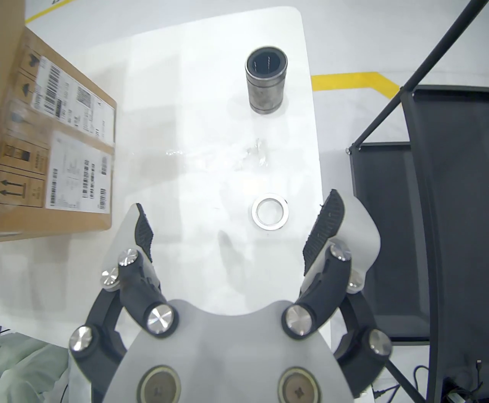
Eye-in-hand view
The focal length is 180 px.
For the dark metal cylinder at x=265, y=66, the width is 4.6 centimeters.
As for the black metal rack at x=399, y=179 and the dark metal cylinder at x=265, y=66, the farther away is the black metal rack.
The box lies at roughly 21.9 centimeters from the camera.
